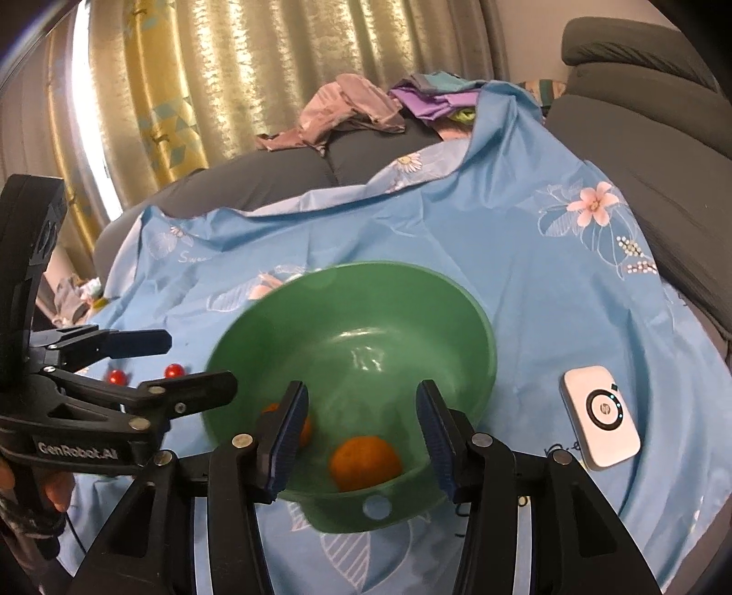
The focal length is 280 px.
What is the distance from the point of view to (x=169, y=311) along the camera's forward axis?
36.7cm

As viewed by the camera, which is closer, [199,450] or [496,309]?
[199,450]

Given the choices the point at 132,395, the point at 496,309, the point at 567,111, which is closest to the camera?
the point at 132,395

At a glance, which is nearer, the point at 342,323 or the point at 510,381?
the point at 510,381

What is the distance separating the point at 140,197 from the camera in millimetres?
809

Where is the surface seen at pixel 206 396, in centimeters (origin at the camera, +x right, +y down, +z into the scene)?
(-7.2, 3.7, 11.0)

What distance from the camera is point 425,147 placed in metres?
0.569

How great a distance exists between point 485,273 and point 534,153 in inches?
15.59

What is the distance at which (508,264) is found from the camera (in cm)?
35.5

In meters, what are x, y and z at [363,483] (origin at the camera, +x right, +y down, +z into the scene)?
(-0.001, 0.099, 0.143)

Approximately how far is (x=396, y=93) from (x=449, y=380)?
2.327 ft

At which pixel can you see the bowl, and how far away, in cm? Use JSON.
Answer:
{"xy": [347, 293], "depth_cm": 27.0}

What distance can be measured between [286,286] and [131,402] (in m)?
0.192

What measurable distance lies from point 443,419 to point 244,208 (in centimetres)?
63.9

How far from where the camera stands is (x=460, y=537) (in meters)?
0.125

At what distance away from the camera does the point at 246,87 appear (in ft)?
2.383

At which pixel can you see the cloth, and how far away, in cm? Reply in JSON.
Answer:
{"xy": [526, 274], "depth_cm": 33.3}

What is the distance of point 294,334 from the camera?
271mm

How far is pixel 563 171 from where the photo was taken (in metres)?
0.429
